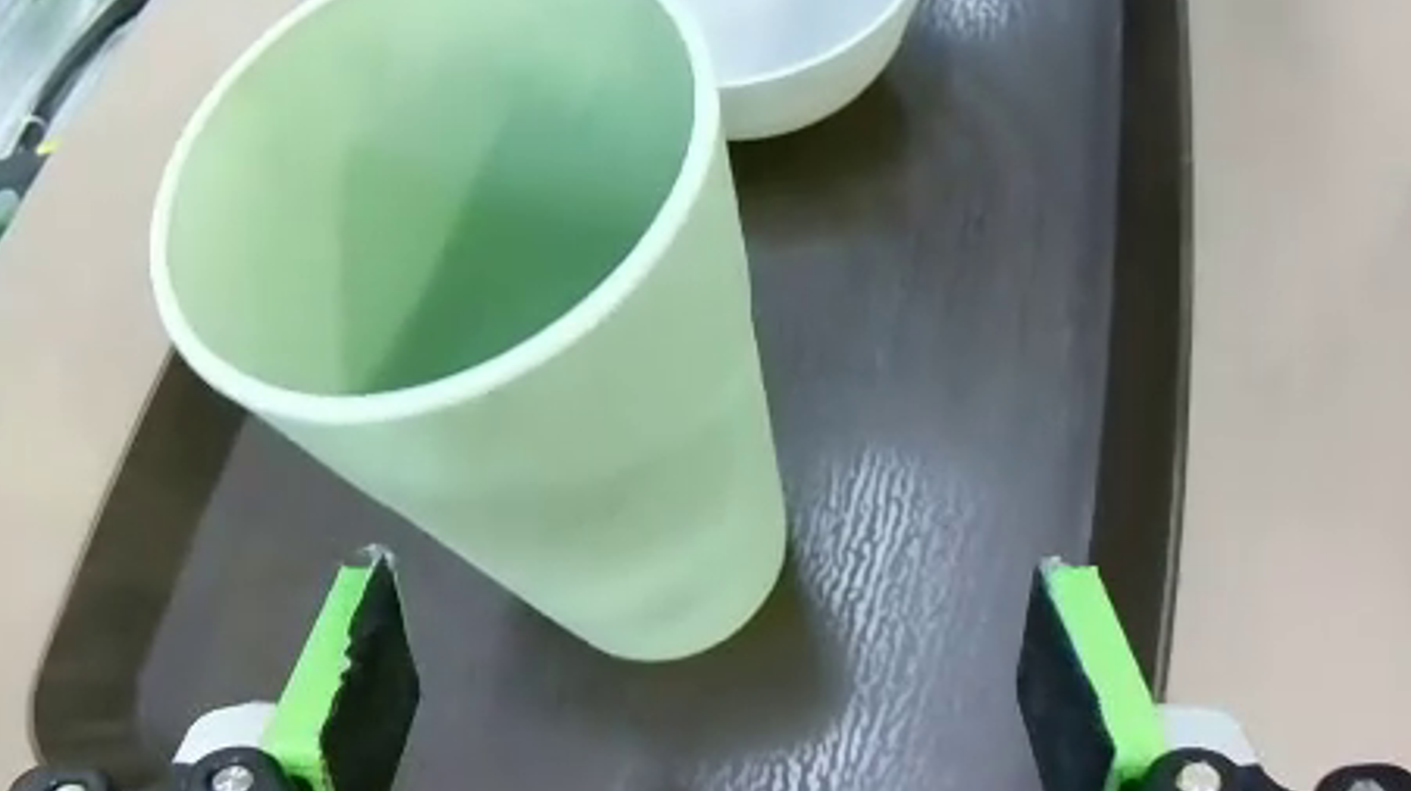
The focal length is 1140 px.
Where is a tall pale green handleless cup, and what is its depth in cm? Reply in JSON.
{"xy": [448, 242], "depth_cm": 22.7}
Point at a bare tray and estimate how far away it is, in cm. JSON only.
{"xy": [971, 242], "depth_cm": 31.8}
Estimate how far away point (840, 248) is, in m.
0.325
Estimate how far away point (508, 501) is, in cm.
15.9
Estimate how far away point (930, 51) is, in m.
0.361
